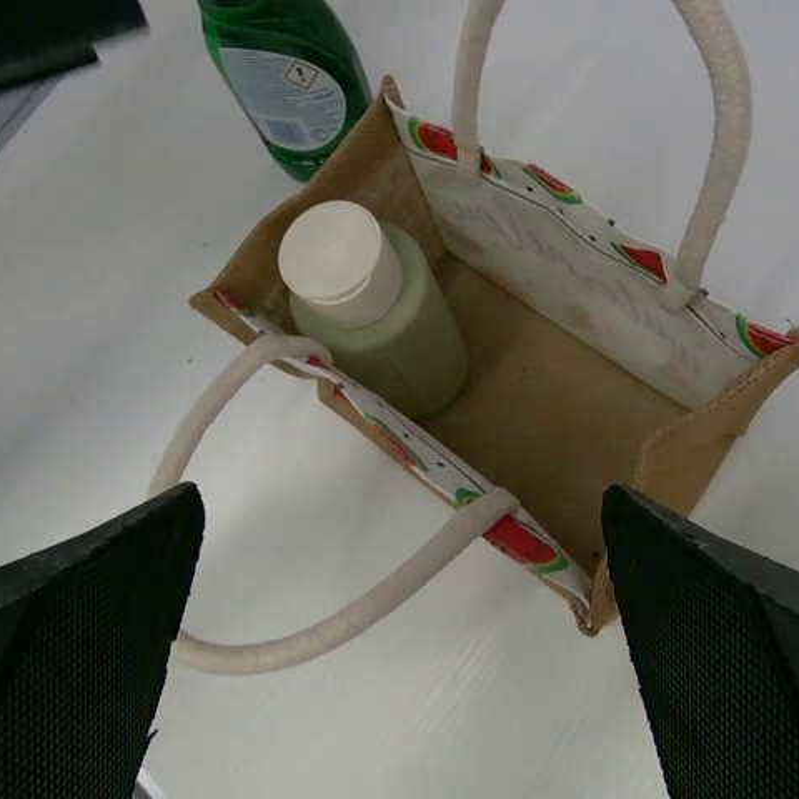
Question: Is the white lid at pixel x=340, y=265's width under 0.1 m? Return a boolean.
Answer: true

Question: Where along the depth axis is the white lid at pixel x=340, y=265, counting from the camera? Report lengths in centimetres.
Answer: ~27.5 cm

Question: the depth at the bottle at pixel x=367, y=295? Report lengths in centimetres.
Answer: ~28.0 cm

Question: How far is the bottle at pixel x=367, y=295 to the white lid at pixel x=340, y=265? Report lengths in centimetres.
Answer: ~1.7 cm

